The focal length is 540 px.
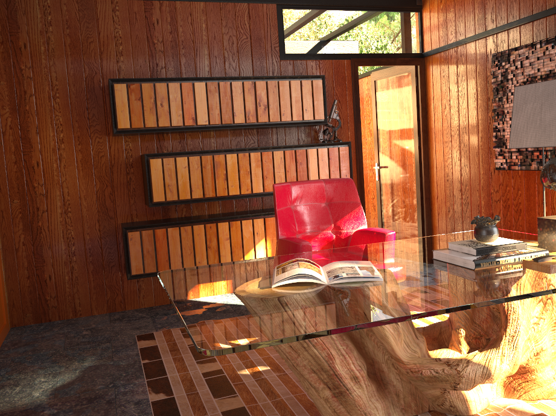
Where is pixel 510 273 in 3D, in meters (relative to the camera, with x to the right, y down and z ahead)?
(0.87, 0.25, 2.00)

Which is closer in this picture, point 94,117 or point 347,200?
point 347,200

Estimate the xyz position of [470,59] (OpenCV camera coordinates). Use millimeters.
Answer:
(1551, -1194, 4290)

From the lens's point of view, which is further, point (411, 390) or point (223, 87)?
point (223, 87)

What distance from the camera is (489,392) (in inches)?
90.9

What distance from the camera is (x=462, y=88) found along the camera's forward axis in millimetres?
4425

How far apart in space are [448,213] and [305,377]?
10.3 feet

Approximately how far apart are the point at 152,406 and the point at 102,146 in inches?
86.9

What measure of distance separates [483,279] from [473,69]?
2822mm

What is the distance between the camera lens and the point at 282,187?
3358mm

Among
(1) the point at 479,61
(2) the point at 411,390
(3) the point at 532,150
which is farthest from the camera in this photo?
(1) the point at 479,61

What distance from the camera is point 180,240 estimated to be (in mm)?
4009

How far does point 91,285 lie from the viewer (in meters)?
4.11

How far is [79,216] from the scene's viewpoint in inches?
159

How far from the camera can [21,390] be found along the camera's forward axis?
281 centimetres

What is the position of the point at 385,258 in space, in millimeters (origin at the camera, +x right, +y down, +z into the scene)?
(485, 230, 2414)

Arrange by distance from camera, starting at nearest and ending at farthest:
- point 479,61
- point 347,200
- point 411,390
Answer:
point 411,390
point 347,200
point 479,61

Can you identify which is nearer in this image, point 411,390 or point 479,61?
point 411,390

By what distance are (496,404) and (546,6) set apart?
265 centimetres

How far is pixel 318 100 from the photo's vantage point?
425 cm

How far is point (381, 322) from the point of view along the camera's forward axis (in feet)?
5.12

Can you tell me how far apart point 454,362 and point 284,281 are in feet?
2.56

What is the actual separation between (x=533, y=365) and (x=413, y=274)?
2.38ft
